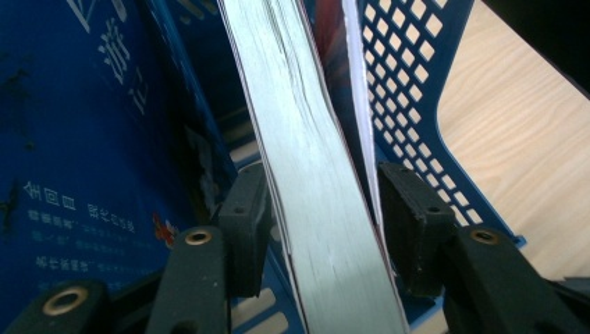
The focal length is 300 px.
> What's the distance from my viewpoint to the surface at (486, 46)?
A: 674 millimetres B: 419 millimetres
B
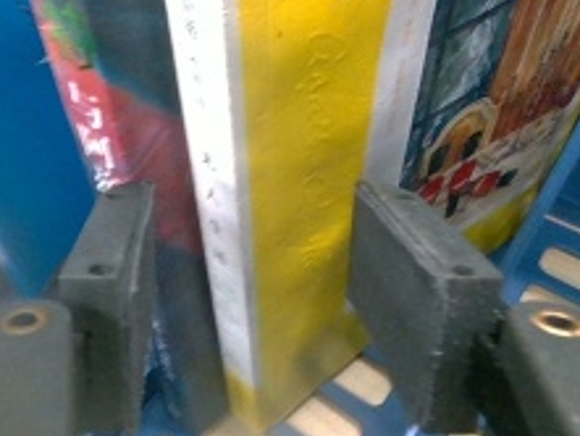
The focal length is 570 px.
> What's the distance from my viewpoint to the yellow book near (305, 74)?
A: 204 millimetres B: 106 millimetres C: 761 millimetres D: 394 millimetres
B
